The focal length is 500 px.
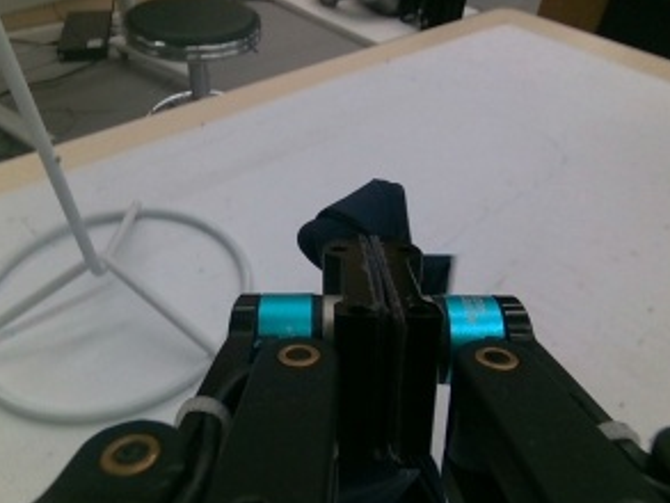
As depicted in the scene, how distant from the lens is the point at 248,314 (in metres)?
0.088

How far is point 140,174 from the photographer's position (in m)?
0.328

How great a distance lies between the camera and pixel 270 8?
8.221 feet

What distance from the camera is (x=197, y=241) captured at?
286 mm

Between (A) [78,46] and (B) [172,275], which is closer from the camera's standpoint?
(B) [172,275]

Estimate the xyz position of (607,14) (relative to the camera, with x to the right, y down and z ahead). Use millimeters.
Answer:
(1025, -893, 1894)

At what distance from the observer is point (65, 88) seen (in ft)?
5.921

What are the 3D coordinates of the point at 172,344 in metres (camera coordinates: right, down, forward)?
(-0.078, 0.044, 0.234)

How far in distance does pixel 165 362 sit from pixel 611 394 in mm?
205

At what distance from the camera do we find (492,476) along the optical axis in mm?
65

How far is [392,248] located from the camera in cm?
10.9

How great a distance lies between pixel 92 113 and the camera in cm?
168.4

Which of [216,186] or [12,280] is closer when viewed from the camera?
[12,280]

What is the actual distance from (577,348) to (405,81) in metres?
0.291

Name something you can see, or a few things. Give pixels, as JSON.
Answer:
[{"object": "wire stand", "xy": [97, 264]}]

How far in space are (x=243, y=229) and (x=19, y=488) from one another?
16.5cm

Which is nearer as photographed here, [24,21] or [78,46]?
[78,46]

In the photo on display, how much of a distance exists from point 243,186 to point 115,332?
0.129 m
